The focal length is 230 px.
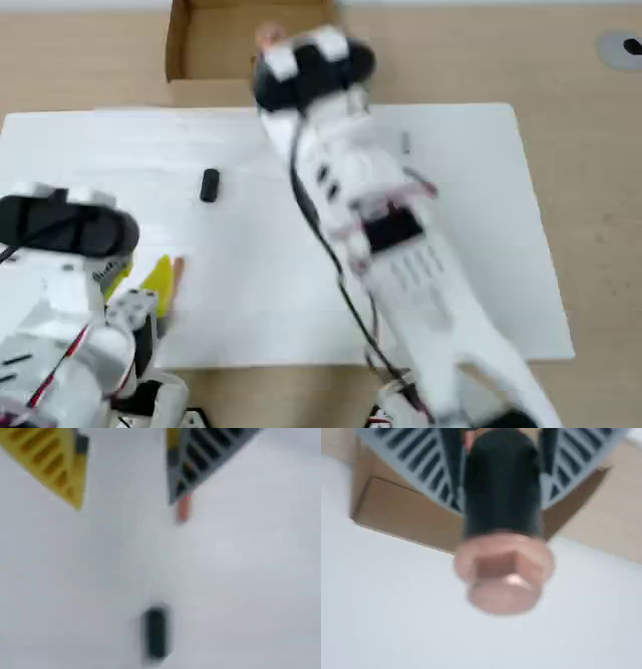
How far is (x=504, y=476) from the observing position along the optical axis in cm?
10.4
